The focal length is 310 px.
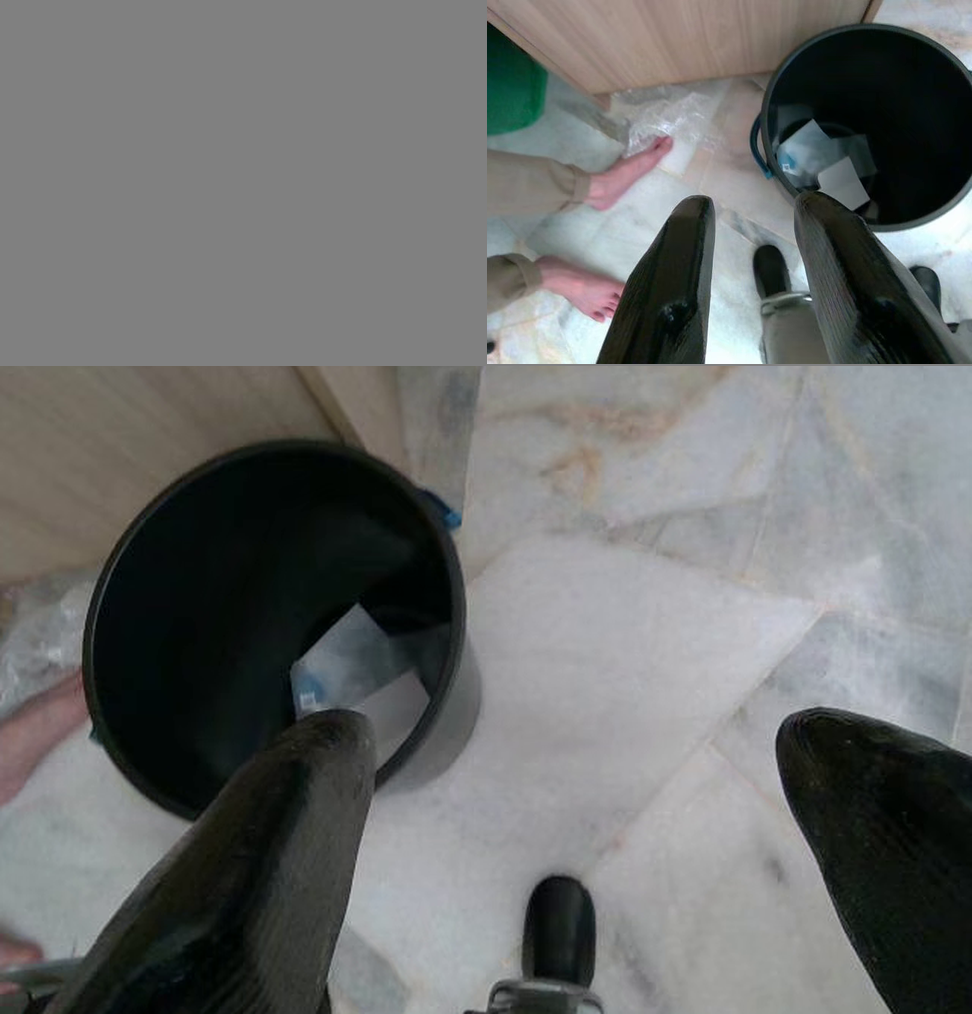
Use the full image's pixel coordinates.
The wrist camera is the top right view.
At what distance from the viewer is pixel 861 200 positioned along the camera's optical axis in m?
0.645

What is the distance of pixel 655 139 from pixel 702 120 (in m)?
0.120

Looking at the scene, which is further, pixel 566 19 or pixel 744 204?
pixel 744 204

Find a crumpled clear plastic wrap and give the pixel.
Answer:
(665, 121)

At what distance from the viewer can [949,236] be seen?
2.064 ft

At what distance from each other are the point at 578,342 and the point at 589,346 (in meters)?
0.028

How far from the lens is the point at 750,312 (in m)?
0.645

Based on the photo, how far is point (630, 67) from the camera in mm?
640

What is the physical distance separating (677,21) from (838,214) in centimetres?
52.5

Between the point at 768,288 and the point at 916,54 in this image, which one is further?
the point at 768,288

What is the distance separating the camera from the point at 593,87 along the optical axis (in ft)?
2.370

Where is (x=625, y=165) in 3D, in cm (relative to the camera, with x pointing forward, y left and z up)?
(69.5, 24.3, 3.5)

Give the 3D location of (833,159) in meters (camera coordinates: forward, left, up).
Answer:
(0.685, -0.223, 0.048)

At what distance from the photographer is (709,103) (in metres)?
0.726

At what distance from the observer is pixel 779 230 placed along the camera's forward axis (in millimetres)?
668

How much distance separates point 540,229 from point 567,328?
23.7 centimetres

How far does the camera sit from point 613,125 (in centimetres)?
76.1

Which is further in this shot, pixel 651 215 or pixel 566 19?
pixel 651 215
